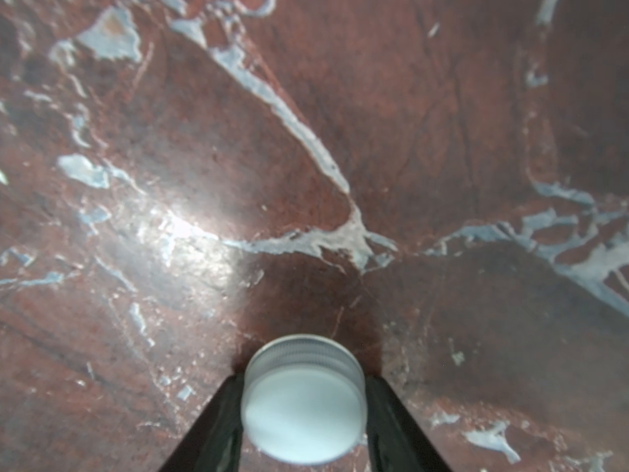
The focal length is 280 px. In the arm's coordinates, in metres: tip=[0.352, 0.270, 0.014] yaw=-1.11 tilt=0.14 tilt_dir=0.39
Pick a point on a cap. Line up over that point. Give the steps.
Cap: at (304, 413)
Going straight down, the gripper lands at: (303, 392)
Gap right in the image ~ 0.000 m
Gap up in the image ~ 0.004 m
Image right, in the arm's axes = (cos(yaw), sin(yaw)) = (cos(-1.11), sin(-1.11)) = (0.445, -0.896)
Image up, in the arm's axes = (-sin(yaw), cos(yaw)) = (0.896, 0.445)
Move = gap right * image right + gap up * image up = 0.000 * (0.445, -0.896) + 0.004 * (0.896, 0.445) = (0.004, 0.002) m
Target = tip + move = (0.352, 0.270) + (0.004, 0.002) = (0.356, 0.272) m
Distance to move = sqrt(0.004**2 + 0.002**2) = 0.004 m
Already lined up (within 0.02 m)? 0.004 < 0.02, so yes
